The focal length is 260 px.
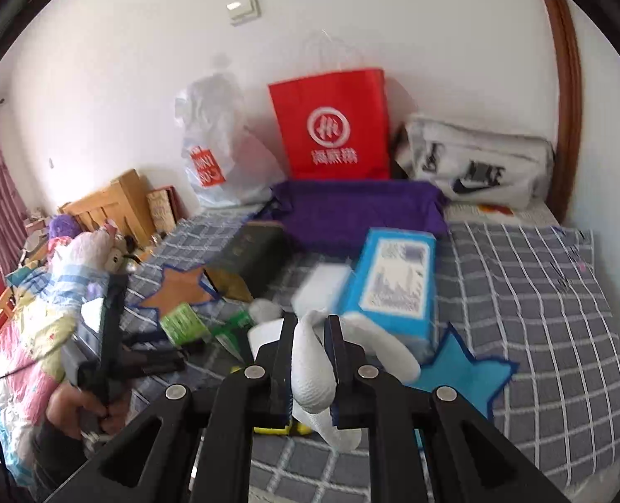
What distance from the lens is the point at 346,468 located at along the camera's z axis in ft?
0.540

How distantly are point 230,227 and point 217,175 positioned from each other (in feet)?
0.414

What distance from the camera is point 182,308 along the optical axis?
1.047 feet

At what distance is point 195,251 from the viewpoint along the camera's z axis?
1.635 ft

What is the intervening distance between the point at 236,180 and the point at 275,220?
144 millimetres

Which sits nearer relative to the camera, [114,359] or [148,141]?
[114,359]

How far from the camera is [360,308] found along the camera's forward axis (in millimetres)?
245

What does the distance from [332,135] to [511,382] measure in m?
0.516

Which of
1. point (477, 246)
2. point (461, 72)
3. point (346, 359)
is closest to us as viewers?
point (346, 359)

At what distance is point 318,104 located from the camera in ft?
1.489

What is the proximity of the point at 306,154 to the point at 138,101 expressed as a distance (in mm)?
721

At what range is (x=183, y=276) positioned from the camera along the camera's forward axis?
43.2 centimetres

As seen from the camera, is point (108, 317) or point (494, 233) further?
point (494, 233)

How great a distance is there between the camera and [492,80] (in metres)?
0.374

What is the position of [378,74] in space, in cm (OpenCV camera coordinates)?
(13.3, -34.7, 39.9)

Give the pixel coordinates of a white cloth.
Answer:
[312, 374]

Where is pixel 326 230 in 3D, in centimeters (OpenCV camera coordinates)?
(3.0, -3.8, 45.7)

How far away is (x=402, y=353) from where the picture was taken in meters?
0.152
